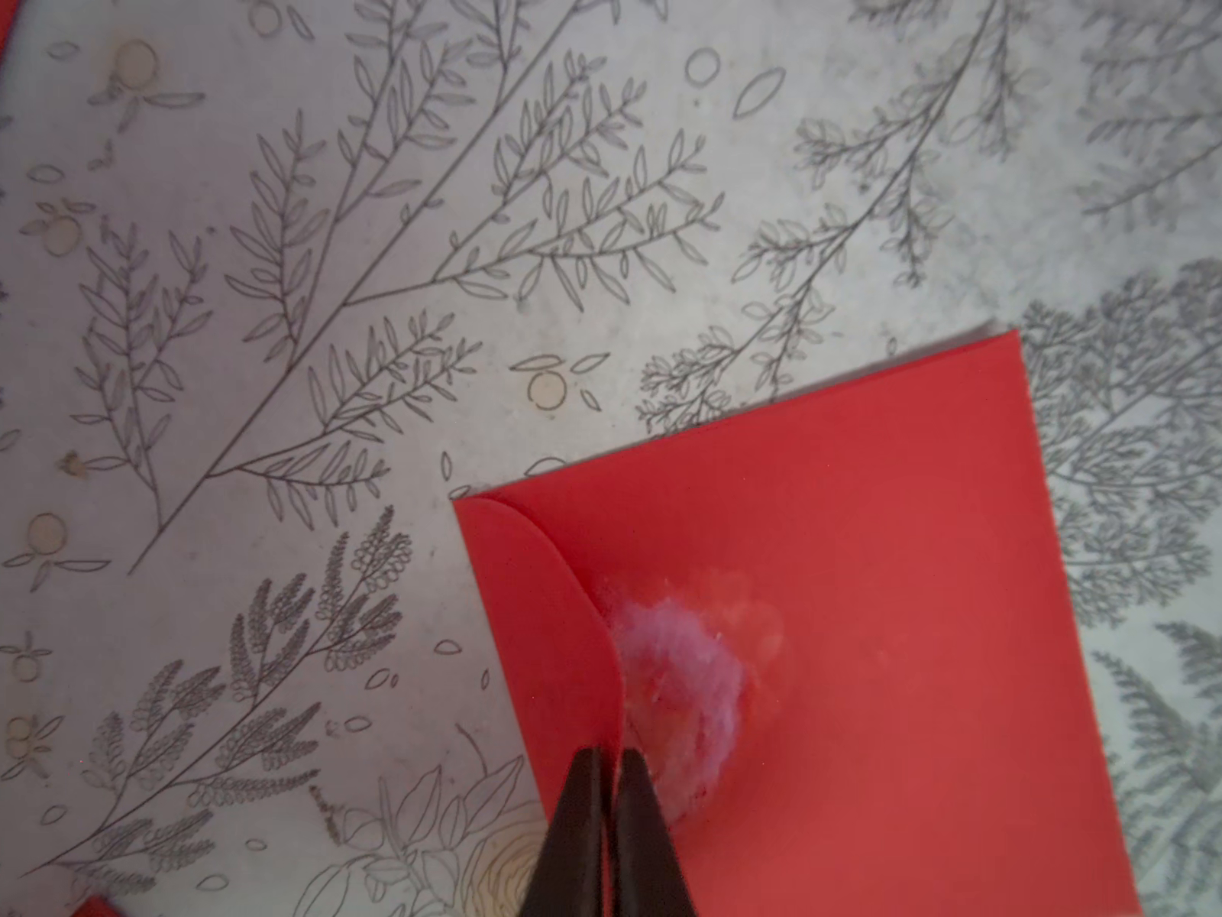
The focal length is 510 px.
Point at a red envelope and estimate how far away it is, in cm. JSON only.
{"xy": [809, 552], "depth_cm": 10.0}
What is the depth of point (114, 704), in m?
0.11
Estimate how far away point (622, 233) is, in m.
0.10
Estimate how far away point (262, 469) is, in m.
0.10
